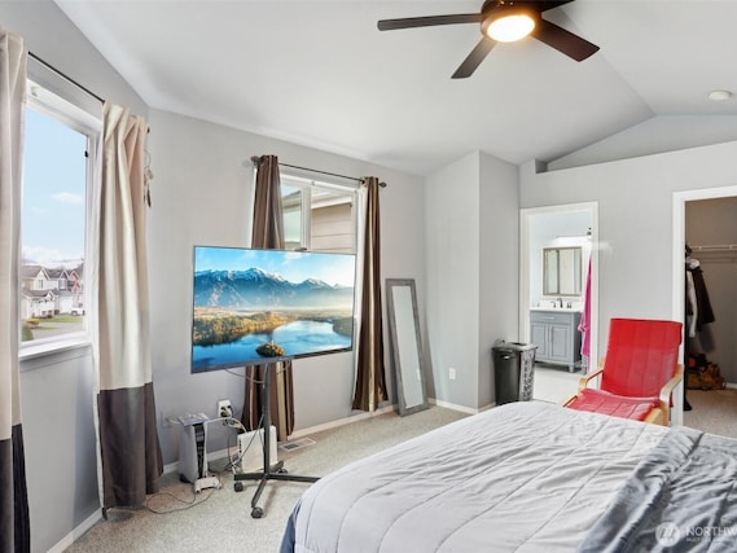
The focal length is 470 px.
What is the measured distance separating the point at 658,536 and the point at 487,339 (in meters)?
3.53

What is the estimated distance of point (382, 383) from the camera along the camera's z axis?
4.45m

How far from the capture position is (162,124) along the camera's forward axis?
3.15 metres

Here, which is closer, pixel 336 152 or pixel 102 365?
pixel 102 365

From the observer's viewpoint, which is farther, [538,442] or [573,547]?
[538,442]

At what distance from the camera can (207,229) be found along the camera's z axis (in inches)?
132

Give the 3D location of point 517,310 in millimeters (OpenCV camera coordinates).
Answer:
(1639, 370, 5175)

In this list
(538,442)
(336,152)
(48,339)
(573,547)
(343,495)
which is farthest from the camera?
(336,152)

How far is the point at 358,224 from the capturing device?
4.45m

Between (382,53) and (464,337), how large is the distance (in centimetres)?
283

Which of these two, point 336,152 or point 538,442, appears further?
point 336,152

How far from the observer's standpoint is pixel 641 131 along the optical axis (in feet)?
15.3

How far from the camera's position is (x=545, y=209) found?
16.4ft

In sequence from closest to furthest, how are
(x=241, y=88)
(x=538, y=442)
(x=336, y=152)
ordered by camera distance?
(x=538, y=442)
(x=241, y=88)
(x=336, y=152)

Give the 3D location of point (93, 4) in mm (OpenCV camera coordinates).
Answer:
(-1280, -1267, 2153)

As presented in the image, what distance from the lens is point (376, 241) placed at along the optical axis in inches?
173

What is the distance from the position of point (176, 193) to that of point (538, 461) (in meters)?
2.74

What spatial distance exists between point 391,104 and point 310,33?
1077mm

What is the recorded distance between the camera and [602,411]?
323 centimetres

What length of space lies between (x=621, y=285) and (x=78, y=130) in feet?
15.0

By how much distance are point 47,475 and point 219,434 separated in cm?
137

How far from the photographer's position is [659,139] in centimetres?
455

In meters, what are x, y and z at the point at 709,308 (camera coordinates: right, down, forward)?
(4.02, 0.38, 5.59)
